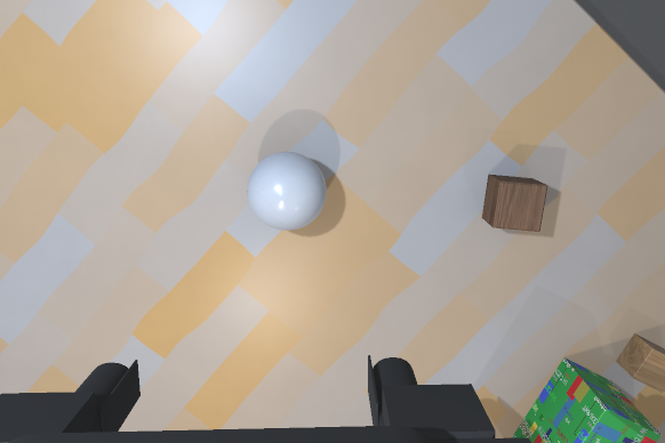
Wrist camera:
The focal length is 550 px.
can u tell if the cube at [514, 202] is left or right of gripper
right
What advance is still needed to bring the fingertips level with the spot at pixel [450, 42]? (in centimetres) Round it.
roughly 33 centimetres
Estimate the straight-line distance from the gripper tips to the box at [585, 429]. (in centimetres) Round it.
roughly 39 centimetres
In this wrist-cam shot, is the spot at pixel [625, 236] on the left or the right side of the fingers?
right
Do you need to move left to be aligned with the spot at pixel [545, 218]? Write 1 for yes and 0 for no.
0
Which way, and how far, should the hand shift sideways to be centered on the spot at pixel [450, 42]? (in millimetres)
130 millimetres right
